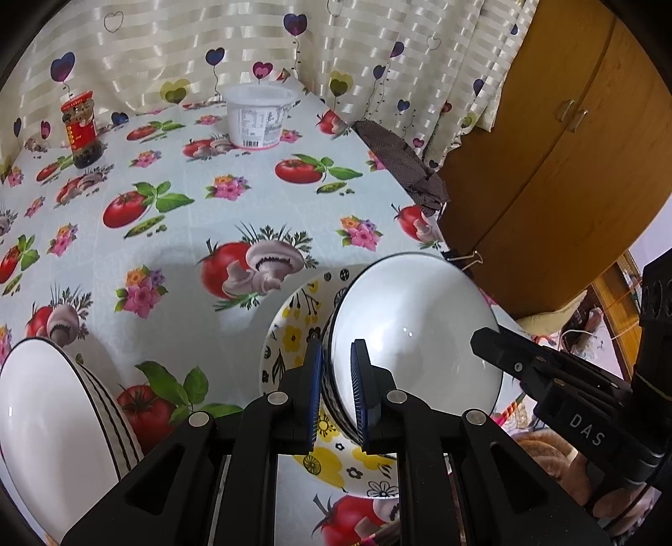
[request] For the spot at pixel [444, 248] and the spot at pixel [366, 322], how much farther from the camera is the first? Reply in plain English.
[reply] The difference in camera distance, the spot at pixel [444, 248] minus the spot at pixel [366, 322], is 17.7 cm.
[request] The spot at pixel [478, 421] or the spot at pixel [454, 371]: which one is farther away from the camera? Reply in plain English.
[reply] Between the spot at pixel [478, 421] and the spot at pixel [454, 371], the more distant from the lens is the spot at pixel [454, 371].
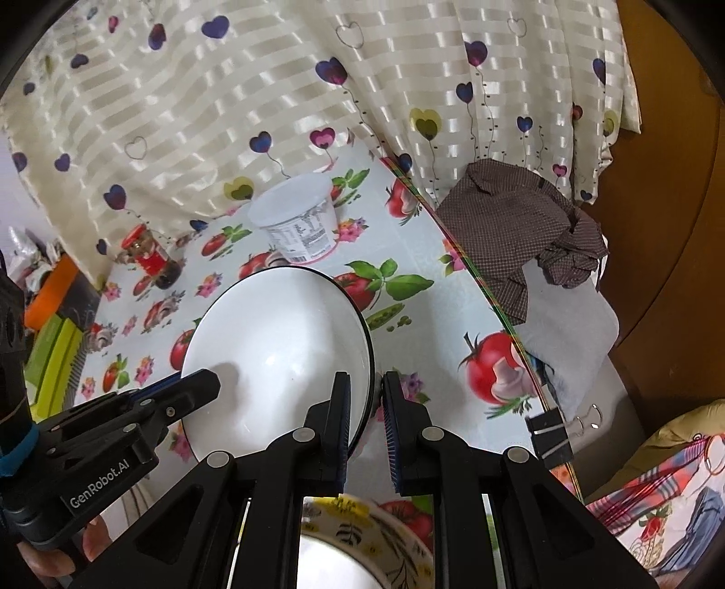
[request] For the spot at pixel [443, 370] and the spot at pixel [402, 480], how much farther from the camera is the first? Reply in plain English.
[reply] The difference in camera distance, the spot at pixel [443, 370] minus the spot at pixel [402, 480], is 17.0 cm.
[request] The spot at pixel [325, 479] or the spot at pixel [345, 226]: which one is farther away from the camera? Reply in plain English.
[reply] Between the spot at pixel [325, 479] and the spot at pixel [345, 226], the more distant from the lens is the spot at pixel [345, 226].
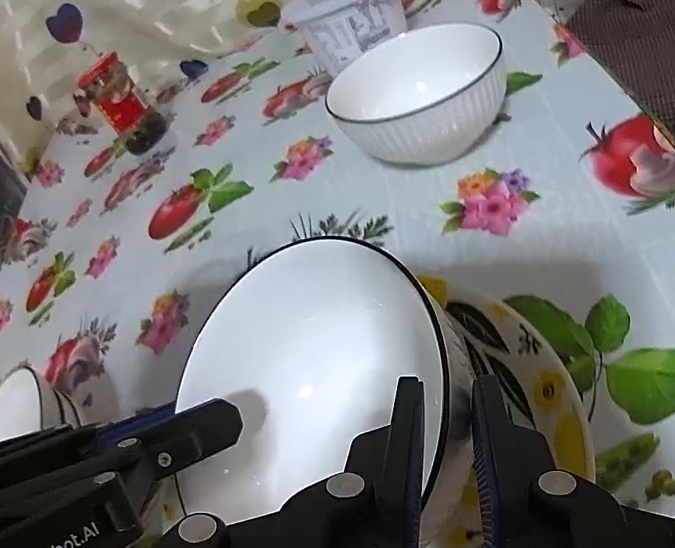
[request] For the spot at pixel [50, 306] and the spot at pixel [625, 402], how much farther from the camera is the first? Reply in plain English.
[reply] The difference in camera distance, the spot at pixel [50, 306] minus the spot at pixel [625, 402], is 31.2 cm.
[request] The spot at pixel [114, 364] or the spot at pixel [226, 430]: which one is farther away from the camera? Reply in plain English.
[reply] Between the spot at pixel [114, 364] and the spot at pixel [226, 430], the more distant from the lens is the spot at pixel [114, 364].
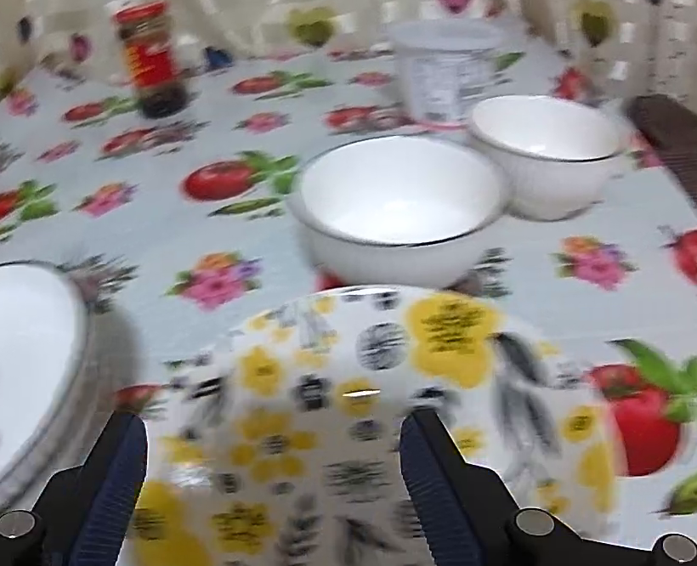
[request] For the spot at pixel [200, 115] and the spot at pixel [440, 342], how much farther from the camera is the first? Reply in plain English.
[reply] The difference in camera distance, the spot at pixel [200, 115] minus the spot at pixel [440, 342], is 32.9 cm.
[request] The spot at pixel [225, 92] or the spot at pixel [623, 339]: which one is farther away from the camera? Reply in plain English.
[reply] Between the spot at pixel [225, 92] and the spot at pixel [623, 339], the more distant from the lens is the spot at pixel [225, 92].
